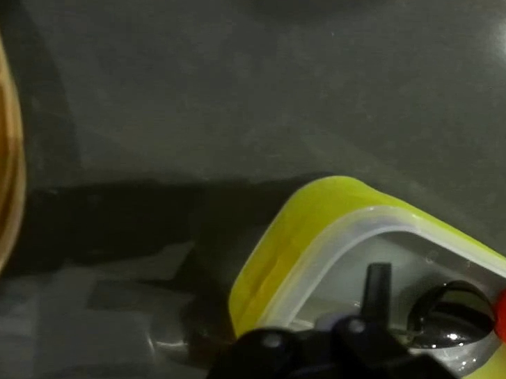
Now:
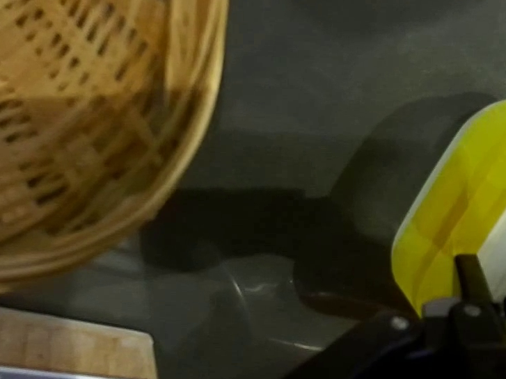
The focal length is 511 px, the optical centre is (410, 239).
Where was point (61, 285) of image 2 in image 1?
out of view
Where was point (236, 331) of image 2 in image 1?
out of view
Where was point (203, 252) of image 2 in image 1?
[79, 317]
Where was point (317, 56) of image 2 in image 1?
[166, 152]
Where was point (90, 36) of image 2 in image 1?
out of view
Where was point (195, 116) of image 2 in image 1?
[4, 236]
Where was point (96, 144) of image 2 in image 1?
out of view
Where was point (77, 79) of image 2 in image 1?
out of view
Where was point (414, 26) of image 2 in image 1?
[255, 123]
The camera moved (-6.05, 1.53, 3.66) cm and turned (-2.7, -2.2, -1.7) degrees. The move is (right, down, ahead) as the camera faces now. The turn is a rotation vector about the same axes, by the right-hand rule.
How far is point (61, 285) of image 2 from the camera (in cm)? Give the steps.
Match in image 1: out of view, so can't triangulate
Depth ~ 18.9 cm
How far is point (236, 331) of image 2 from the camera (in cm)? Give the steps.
Match in image 1: out of view, so can't triangulate
Depth ~ 23.7 cm
